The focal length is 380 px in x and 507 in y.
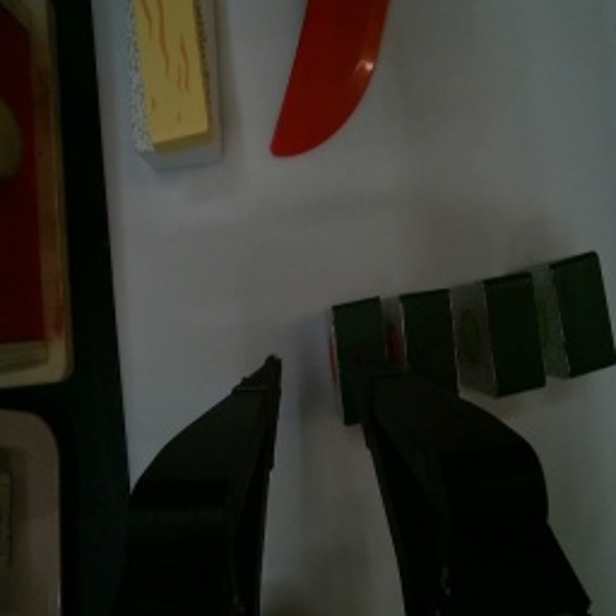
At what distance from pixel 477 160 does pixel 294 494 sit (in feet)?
0.566

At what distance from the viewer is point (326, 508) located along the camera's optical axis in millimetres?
209

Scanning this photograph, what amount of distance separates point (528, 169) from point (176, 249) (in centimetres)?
19.8

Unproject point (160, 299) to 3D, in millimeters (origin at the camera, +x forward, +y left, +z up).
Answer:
(207, 82, 5)

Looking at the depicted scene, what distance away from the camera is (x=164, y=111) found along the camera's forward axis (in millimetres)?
176

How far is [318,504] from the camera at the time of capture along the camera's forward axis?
0.209 m

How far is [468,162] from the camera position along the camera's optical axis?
0.208m

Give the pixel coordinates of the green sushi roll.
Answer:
(470, 338)

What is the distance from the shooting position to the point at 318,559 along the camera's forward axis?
210 millimetres

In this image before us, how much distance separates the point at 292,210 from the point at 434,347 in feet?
0.305

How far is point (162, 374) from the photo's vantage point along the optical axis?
207 millimetres

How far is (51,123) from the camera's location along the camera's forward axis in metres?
0.199

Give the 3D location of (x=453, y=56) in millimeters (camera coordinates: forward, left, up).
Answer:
(207, -80, 106)

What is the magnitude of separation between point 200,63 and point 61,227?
0.100 m

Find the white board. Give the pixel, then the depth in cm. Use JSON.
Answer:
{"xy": [407, 193], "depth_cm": 20.8}

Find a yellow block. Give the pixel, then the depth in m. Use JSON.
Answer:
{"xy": [174, 73], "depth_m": 0.177}

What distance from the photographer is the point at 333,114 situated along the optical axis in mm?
205
